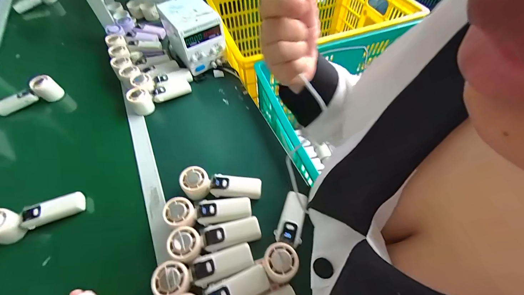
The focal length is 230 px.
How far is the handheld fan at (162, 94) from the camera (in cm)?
65.3
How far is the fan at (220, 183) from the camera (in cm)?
49.2
